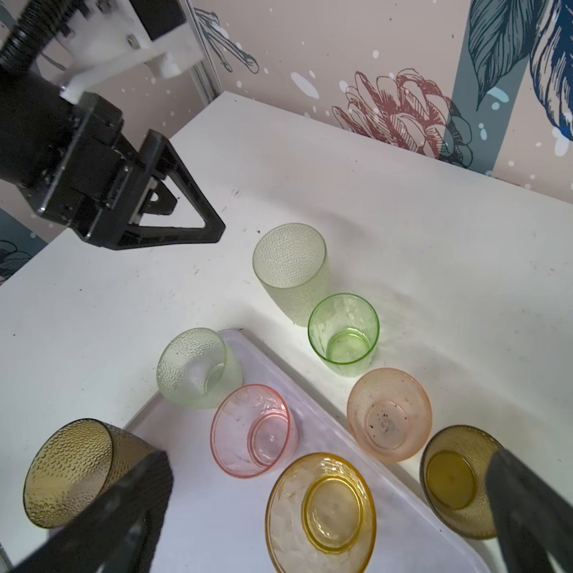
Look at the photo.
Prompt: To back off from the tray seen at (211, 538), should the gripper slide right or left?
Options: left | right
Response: right

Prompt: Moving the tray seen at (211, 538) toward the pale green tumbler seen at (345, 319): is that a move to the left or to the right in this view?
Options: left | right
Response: right

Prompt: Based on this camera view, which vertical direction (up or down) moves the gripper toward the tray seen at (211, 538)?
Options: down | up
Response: down

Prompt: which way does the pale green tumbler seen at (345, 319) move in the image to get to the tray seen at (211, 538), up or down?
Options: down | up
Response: down

